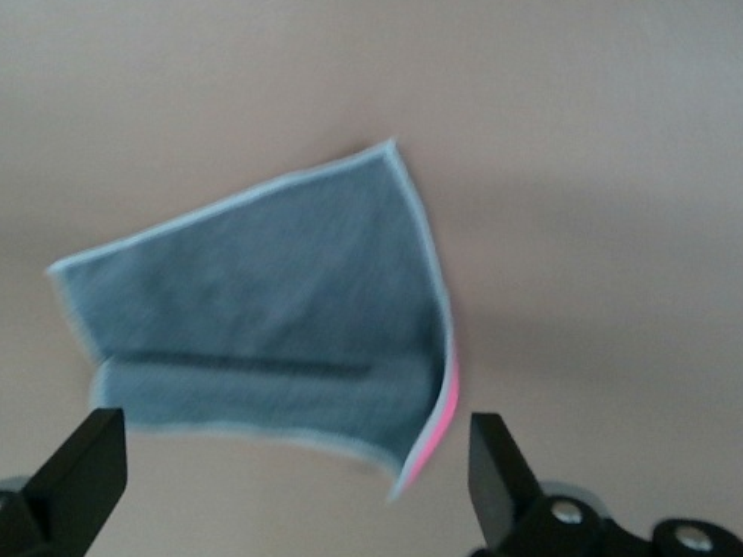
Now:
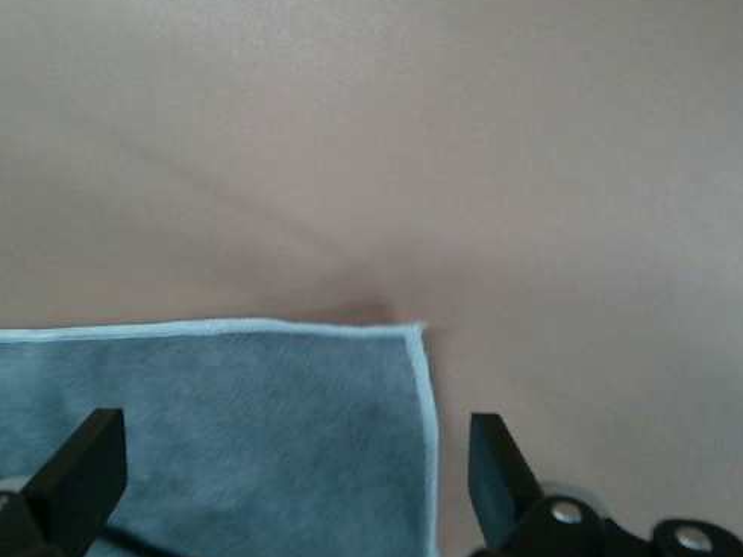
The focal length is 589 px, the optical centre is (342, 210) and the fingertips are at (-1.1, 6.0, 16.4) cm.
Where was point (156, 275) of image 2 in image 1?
[201, 170]
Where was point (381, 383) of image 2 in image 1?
[377, 194]
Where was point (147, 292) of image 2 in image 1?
[198, 184]
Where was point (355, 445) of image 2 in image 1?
[371, 245]
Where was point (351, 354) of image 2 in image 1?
[352, 181]
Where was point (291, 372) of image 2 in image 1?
[315, 208]
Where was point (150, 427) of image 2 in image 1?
[228, 278]
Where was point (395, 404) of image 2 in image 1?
[391, 206]
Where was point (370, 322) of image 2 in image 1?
[359, 150]
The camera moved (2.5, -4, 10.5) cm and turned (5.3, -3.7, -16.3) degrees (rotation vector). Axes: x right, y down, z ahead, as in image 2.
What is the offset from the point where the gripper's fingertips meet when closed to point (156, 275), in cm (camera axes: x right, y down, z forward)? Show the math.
In image 1: (201, 170)
Lens distortion: small
Without the rotation = (201, 170) rotated by (-5.3, 3.7, 16.3) degrees = (250, 192)
Disparity in x = 250 - 156 = 94 px
Pixels from centre = 250 - 342 = -92 px
Depth = (focal length × move right - pixels from centre × move ahead) / disparity = (589 × 2.5 - (-92) × 10.5) / 94 = (1472.5 - (-966)) / 94 = 2438.5 / 94 = 25.9 cm
Right of the camera = (x - centre x) × depth / focal length = (156 - 342) × 25.9 / 589 = -8.2 cm
Down from the camera = (y - centre y) × depth / focal length = (275 - 210) × 25.9 / 589 = 2.9 cm
Offset = (right, down, depth) - fingertips = (-8.2, 2.9, 25.9) - (-1.1, 6.0, 16.4) = (-7.1, -3.1, 9.5) cm
Would the fingertips close on that exact spot? no
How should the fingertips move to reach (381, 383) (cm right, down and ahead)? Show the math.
In image 1: (377, 194)
Lens distortion: small
Without the rotation = (377, 194) rotated by (-5.3, 3.7, 16.3) degrees = (410, 264)
Disparity in y = 264 - 383 = -119 px
Pixels from centre = 264 - 210 = 54 px
Depth = (focal length × move down - pixels from centre × move ahead) / disparity = (589 × (-4) - 54 × 10.5) / (-119) = (-2356 - 567) / (-119) = -2923 / (-119) = 24.6 cm
Right of the camera = (x - centre x) × depth / focal length = (381 - 342) × 24.6 / 589 = 1.6 cm
Down from the camera = (y - centre y) × depth / focal length = (383 - 210) × 24.6 / 589 = 7.2 cm
Offset = (right, down, depth) - fingertips = (1.6, 7.2, 24.6) - (-1.1, 6.0, 16.4) = (2.7, 1.2, 8.2) cm
Would the fingertips close on that exact spot? no
